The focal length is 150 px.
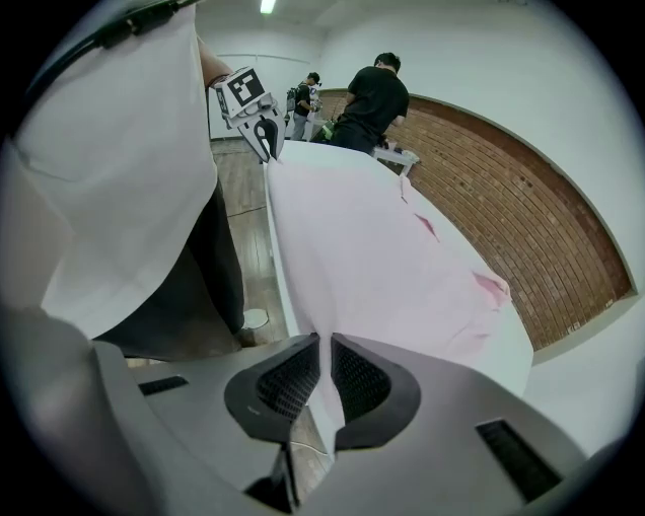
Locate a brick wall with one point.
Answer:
[535,221]

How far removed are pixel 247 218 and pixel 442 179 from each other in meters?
1.892

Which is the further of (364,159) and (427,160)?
(427,160)

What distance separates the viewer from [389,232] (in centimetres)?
26.6

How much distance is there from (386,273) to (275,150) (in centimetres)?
33.9

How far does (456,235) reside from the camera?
1.208 ft

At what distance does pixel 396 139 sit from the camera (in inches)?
57.58

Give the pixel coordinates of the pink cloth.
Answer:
(325, 354)

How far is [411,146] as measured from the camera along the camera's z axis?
1321mm

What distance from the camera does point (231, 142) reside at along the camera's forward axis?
294.0 cm

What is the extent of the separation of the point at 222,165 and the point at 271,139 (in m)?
2.624

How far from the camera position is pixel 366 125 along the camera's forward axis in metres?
0.958

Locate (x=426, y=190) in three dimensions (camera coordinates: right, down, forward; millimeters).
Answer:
(1057, -702, 1315)

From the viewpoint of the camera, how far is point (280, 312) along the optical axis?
91.3cm

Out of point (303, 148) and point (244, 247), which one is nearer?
point (303, 148)

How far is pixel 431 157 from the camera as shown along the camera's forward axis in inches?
45.75

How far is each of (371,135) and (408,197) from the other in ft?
3.295

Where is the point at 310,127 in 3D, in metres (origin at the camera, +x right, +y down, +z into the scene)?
(-0.238, -2.534, 2.454)
